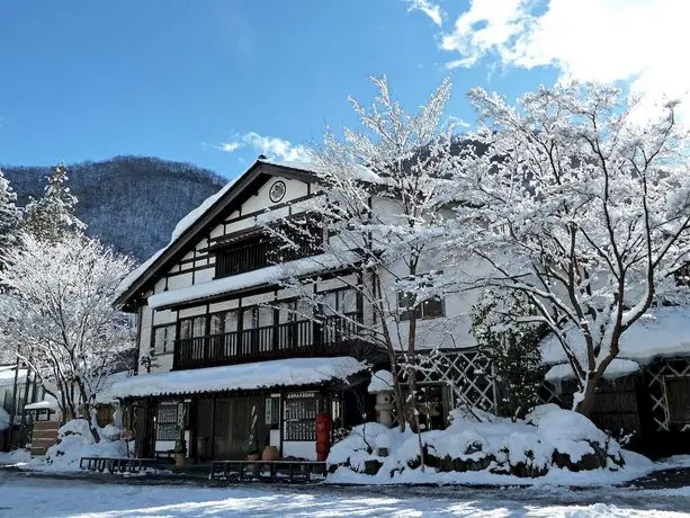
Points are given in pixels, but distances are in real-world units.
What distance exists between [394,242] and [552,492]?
6.12 meters

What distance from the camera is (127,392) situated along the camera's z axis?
20969 millimetres

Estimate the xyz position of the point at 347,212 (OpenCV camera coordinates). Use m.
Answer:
(0.07, -1.37, 17.05)

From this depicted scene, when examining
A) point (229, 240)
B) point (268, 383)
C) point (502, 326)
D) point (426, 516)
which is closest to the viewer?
point (426, 516)

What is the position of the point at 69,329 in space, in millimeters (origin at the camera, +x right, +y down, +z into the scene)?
(-11183, 2853, 23562)

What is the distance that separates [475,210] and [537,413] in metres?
5.49

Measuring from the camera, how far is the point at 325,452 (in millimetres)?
16484

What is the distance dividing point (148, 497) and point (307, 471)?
166 inches

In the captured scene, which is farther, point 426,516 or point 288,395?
point 288,395

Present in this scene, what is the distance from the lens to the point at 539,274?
525 inches

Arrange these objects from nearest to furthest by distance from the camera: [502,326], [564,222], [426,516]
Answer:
[426,516]
[564,222]
[502,326]

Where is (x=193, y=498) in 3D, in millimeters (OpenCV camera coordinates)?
(-2738, 4310, 10469)

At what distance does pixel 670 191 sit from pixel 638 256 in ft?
4.76

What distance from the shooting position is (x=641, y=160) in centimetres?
1211

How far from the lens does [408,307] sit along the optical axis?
1529 centimetres

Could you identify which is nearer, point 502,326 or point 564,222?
point 564,222

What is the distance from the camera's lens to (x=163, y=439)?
859 inches

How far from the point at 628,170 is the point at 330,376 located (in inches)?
362

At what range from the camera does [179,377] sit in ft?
65.8

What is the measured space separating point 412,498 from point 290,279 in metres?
8.66

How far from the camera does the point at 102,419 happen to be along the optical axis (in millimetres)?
29297

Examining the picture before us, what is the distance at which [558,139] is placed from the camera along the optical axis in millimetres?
11820

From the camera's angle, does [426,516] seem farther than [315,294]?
No
